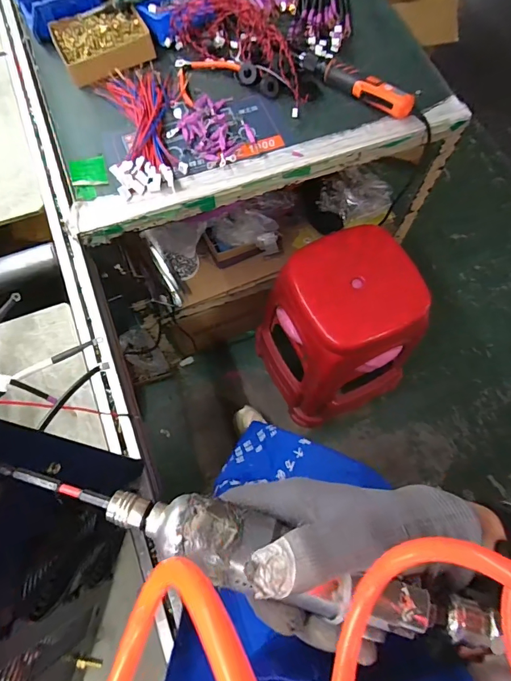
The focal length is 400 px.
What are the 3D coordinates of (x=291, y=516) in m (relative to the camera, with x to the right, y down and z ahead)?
(0.020, 0.100, 0.225)

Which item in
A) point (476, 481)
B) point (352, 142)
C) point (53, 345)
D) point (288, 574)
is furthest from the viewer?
point (476, 481)

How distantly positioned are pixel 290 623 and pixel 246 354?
45.98 inches

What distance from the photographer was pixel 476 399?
1.352m

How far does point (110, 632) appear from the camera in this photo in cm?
51.5

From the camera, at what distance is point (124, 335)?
4.363ft

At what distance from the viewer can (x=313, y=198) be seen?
1122mm

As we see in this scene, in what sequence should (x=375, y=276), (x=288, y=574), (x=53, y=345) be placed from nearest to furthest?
(x=288, y=574) → (x=53, y=345) → (x=375, y=276)

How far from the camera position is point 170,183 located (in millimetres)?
701

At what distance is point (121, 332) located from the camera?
51.96 inches

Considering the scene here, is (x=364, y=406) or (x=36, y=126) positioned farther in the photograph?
(x=364, y=406)

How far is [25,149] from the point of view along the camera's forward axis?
784 mm

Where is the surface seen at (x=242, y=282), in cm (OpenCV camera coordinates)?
(-3.5, -15.9, 112.0)

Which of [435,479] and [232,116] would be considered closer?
[232,116]

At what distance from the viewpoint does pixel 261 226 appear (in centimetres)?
104.6

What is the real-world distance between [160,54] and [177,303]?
1.749ft

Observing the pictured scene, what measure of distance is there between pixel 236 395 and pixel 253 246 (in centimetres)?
52.4

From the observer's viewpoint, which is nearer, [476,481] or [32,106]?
[32,106]

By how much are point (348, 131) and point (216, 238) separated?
426 millimetres

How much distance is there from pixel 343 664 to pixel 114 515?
13.8 centimetres

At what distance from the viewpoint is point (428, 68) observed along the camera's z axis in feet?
2.751

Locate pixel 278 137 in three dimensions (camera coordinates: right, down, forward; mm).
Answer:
(44, -383, 778)

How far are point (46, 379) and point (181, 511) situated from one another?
0.507 metres
